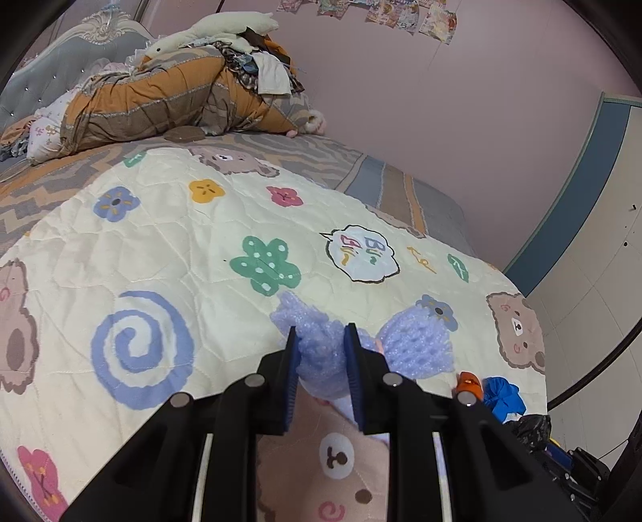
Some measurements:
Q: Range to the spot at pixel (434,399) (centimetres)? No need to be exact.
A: That's 7 cm.
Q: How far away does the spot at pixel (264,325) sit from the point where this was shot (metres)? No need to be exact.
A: The camera is 0.26 m from the spot at pixel (264,325).
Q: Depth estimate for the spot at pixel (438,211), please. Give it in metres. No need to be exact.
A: 1.06 m, roughly.
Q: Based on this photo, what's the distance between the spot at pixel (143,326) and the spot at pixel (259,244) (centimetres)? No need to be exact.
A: About 19 cm apart.
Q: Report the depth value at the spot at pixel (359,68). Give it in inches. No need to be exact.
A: I'd say 45 in.
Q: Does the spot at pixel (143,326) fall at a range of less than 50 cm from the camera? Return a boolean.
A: true
